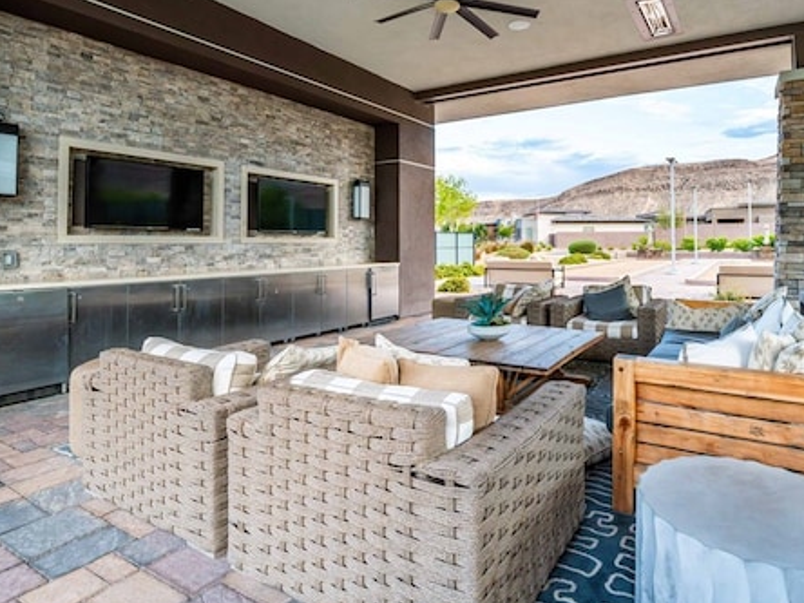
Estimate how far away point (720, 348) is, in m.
2.31
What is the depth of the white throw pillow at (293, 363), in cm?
218.0
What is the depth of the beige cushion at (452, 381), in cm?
176.7
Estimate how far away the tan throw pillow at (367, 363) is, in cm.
188.3
